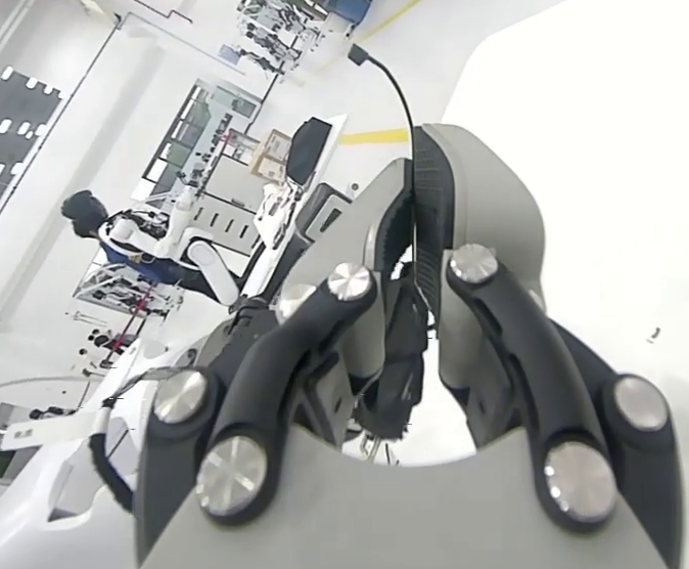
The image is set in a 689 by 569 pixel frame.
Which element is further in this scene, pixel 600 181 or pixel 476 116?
pixel 476 116

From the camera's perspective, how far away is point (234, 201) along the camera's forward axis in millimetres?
3355

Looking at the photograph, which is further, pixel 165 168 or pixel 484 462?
pixel 165 168

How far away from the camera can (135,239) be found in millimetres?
2687

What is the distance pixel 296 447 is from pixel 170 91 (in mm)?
6775

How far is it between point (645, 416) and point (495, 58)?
0.684 meters

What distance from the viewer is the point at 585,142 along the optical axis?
1.339 ft

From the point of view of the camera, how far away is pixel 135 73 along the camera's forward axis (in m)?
5.850

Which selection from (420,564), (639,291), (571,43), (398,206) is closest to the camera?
(420,564)

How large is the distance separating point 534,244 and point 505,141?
1.629 feet

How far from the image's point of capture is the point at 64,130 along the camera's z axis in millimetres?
5921

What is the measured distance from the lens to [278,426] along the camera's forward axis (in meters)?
0.076

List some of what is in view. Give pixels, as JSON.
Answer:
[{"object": "zip tie", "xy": [406, 100]}]

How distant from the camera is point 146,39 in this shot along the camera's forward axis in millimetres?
5769

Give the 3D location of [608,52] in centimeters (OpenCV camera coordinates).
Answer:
(28.3, -24.3, 40.7)

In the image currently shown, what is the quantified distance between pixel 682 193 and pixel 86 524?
454 millimetres

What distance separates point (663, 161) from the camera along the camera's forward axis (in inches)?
12.77

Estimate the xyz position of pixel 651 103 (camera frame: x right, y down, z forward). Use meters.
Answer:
(0.274, -0.156, 0.345)
